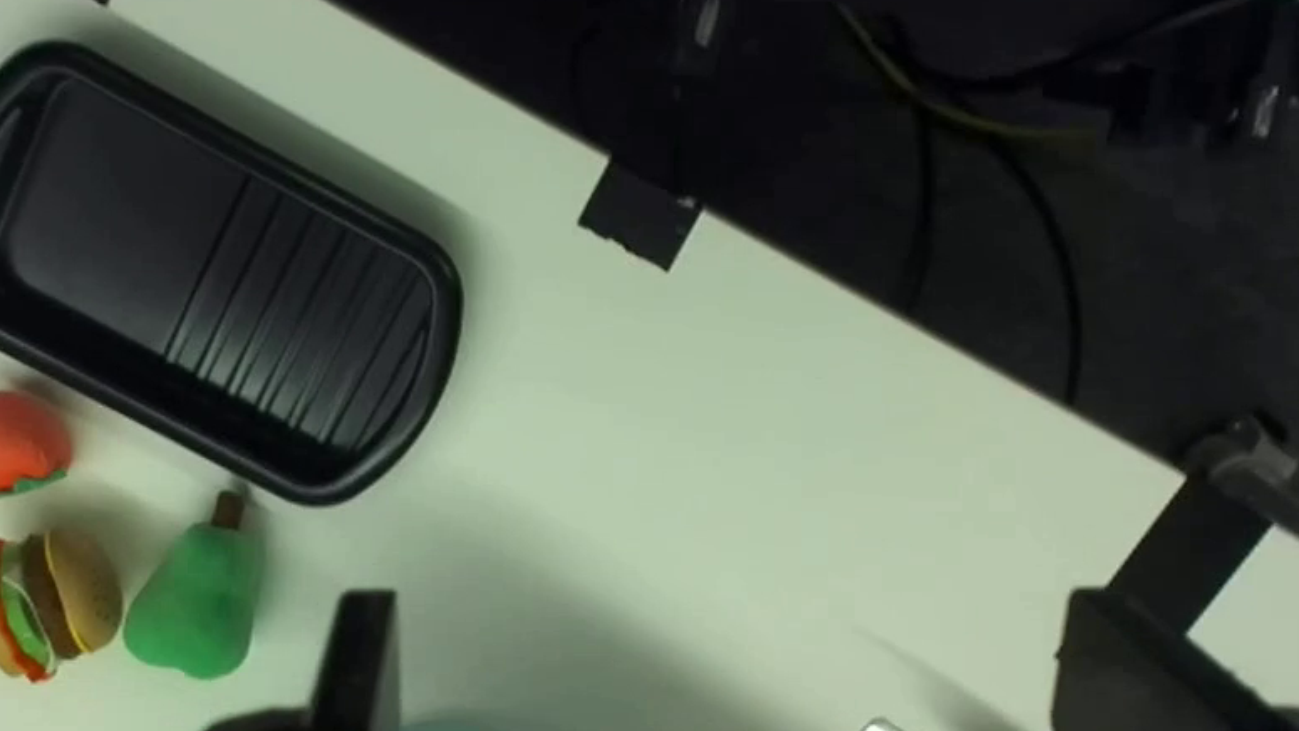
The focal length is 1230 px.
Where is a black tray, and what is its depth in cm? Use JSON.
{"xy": [155, 259], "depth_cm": 62.3}
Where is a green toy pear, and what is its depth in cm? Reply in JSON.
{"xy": [191, 611], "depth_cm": 62.6}
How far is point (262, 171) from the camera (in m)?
0.594
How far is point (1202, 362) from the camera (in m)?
1.380
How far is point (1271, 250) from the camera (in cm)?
133.1
